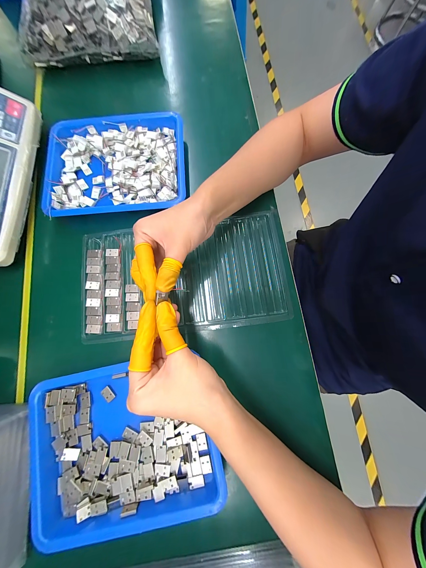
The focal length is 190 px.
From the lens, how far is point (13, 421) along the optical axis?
0.738 feet

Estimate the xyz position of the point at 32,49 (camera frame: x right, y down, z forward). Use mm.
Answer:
(-309, -401, 330)

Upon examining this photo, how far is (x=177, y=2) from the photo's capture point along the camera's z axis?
41.3 centimetres

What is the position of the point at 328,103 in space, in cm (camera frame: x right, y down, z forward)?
(14.6, -22.9, 24.4)

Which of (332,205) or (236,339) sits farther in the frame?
(332,205)

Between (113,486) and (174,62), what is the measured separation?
676mm

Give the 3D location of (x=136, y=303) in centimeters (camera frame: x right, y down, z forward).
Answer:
(-10.8, 2.8, 27.2)

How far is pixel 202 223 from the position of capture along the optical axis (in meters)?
0.205

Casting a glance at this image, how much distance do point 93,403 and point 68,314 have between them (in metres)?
0.128

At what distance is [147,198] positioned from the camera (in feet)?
0.989

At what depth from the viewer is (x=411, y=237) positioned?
0.611 feet

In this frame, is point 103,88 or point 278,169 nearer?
point 278,169

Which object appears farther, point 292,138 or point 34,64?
point 34,64

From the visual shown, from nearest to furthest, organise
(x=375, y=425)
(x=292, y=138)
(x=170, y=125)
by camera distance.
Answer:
(x=292, y=138)
(x=170, y=125)
(x=375, y=425)

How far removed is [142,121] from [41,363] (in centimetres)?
39.4

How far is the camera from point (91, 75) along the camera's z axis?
14.73 inches

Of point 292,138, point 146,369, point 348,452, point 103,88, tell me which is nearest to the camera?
point 146,369

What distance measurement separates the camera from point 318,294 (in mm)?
351

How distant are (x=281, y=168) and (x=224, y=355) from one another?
0.277m

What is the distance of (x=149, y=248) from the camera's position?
200mm

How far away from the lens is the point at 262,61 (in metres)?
1.358

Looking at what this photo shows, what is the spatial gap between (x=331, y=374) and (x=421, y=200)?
1.120ft

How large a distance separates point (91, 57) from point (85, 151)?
192mm
